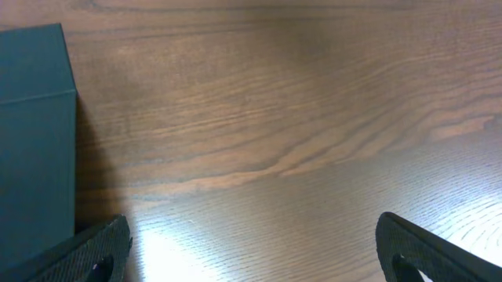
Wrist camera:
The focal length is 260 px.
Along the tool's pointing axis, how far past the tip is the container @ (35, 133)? Something like 16.7 centimeters.
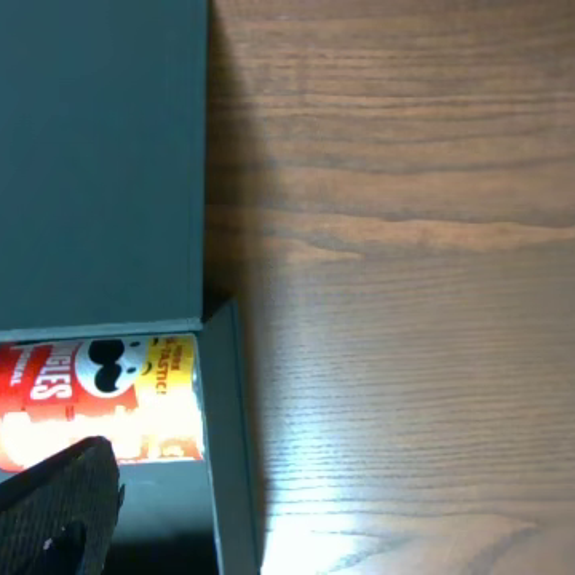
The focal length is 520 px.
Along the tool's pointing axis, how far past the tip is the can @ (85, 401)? Something like 11.3 centimeters.
